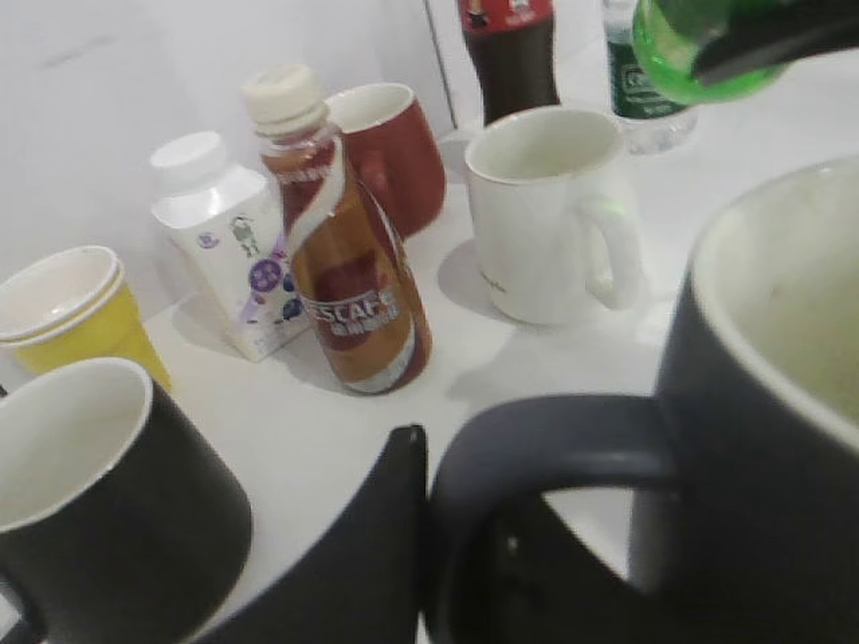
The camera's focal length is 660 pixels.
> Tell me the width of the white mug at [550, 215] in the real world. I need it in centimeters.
8.5
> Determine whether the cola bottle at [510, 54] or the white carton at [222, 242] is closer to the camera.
white carton
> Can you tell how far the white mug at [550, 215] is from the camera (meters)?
0.316
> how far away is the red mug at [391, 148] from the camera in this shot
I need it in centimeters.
43.1
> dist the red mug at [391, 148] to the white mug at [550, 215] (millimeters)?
153
